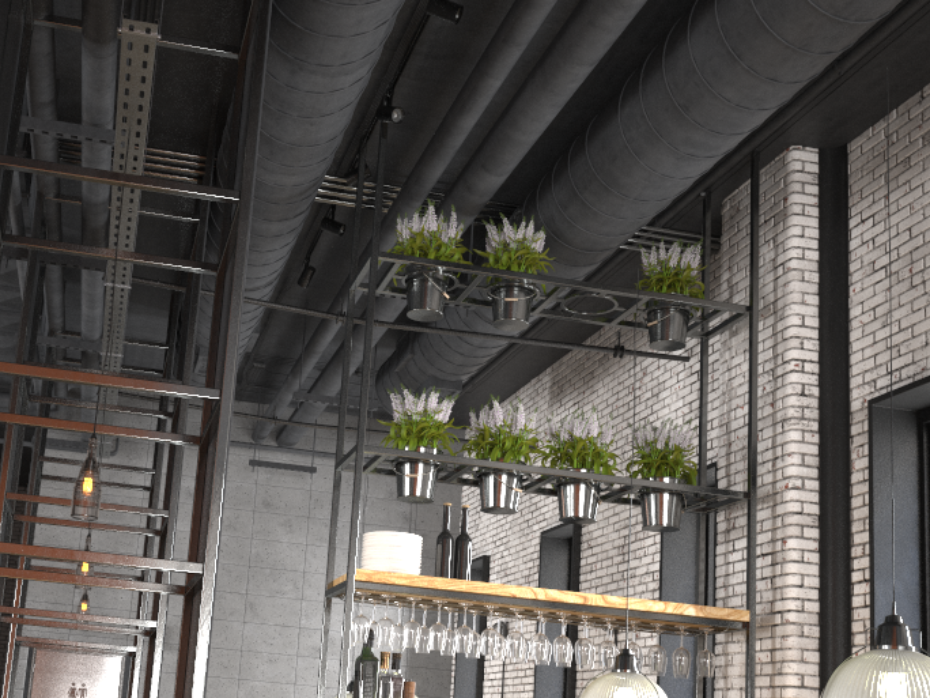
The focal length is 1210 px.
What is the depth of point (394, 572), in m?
6.729
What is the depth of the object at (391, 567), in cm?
675.3
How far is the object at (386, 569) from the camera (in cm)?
675.0
